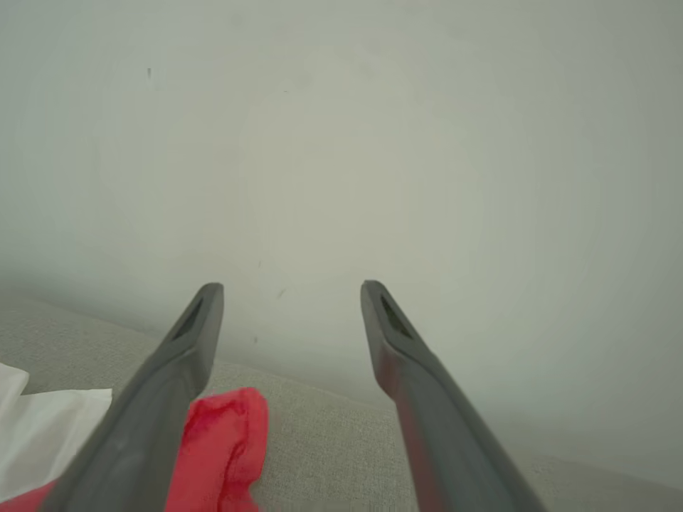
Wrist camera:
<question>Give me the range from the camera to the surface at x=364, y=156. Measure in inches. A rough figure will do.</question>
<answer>15 in</answer>
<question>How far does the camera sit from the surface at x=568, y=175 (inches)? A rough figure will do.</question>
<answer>14 in</answer>
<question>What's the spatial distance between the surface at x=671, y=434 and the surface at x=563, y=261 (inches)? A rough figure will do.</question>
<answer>11 in</answer>
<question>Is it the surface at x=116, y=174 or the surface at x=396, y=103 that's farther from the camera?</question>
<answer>the surface at x=116, y=174</answer>
